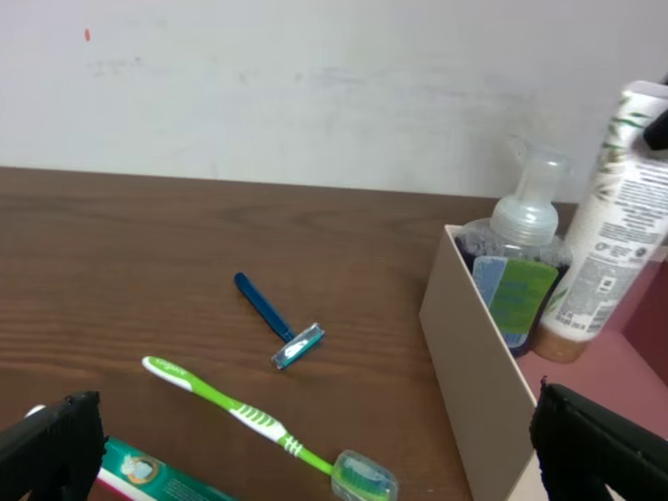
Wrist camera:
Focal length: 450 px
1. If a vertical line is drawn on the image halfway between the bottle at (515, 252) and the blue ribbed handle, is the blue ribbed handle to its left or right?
left
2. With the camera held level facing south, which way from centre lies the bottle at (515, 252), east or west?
west
